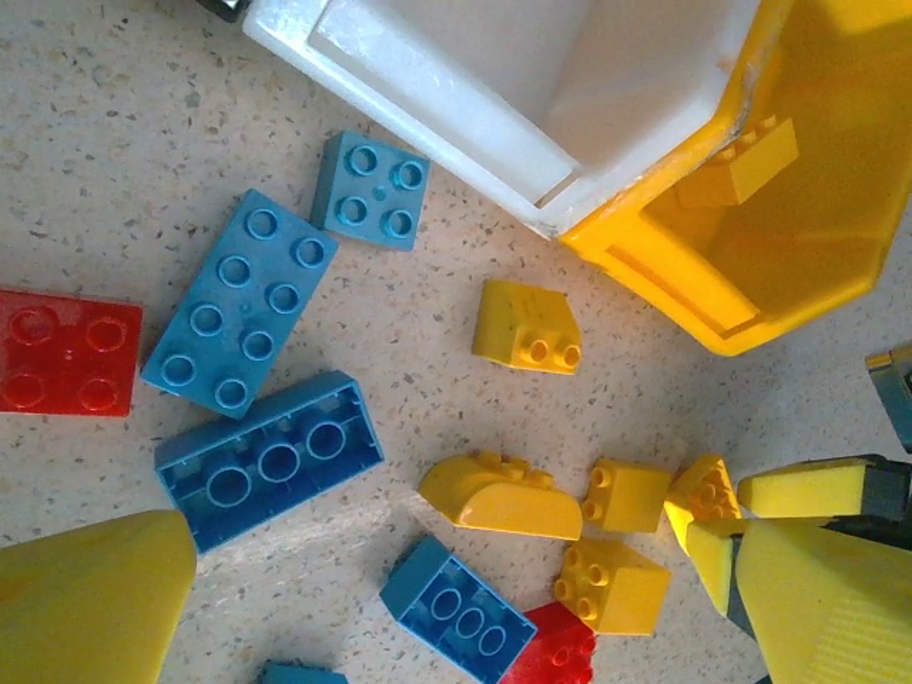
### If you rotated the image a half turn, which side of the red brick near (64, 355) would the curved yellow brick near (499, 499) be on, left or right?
Left

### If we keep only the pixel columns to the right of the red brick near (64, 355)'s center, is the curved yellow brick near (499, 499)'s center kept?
Yes

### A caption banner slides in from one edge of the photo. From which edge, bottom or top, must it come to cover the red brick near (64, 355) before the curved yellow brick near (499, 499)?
Top

